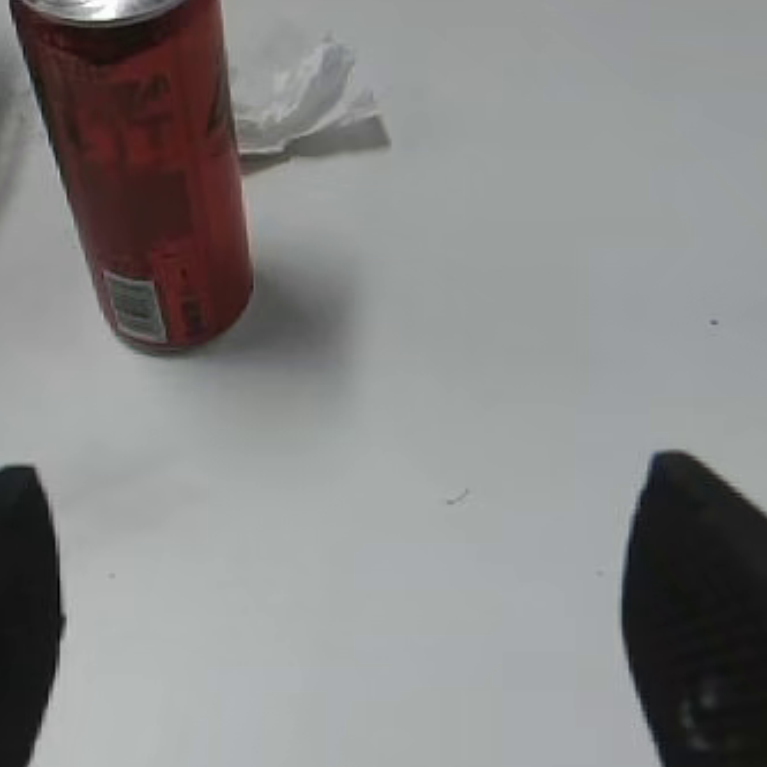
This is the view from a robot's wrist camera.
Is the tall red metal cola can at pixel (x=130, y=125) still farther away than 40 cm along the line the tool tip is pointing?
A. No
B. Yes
A

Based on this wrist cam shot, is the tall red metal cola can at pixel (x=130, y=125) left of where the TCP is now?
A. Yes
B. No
A

